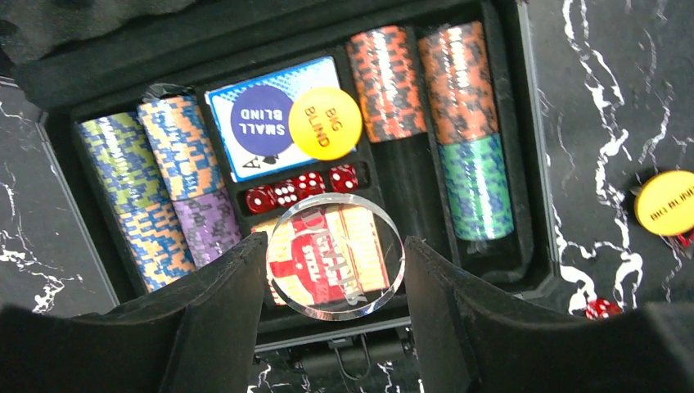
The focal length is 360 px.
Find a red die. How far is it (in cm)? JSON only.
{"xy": [343, 173], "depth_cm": 25.5}
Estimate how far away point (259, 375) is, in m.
0.33
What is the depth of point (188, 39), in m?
0.21
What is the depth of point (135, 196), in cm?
24.7
